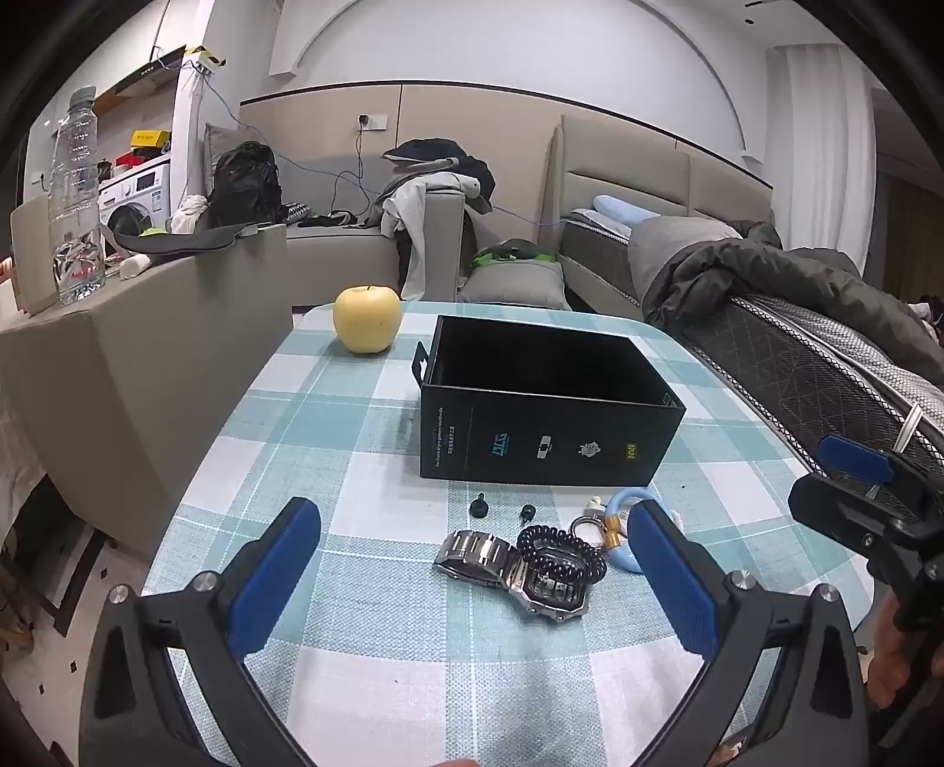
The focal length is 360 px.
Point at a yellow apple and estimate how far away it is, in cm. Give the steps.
Position in the image: (369, 315)
Edge pixels: (367, 286), (367, 353)
Size in pixels = 353 - 286 = 67 px
True size ≈ 7.0 cm
Depth = focal length × true size / size in pixels = 360 × 7.0 / 67 = 37.6 cm
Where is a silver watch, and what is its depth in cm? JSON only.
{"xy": [477, 557], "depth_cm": 16.8}
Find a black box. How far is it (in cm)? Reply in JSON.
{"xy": [519, 403], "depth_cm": 21.0}
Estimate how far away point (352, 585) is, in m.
0.17
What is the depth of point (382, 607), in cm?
15.9
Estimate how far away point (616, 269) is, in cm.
121.7
